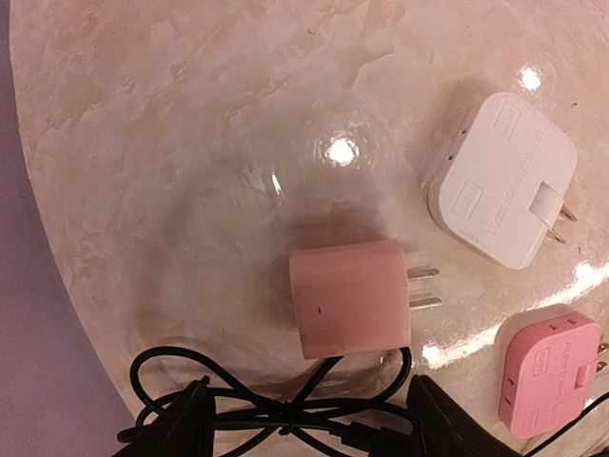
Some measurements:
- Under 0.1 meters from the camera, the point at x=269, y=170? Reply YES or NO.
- NO.
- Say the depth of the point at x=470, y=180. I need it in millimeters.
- 119 millimeters.
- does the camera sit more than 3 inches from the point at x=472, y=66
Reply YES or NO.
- YES.
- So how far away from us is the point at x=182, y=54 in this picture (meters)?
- 0.138 meters.
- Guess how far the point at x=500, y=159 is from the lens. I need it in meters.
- 0.116 meters.
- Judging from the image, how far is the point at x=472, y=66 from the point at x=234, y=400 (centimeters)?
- 20.0 centimeters.
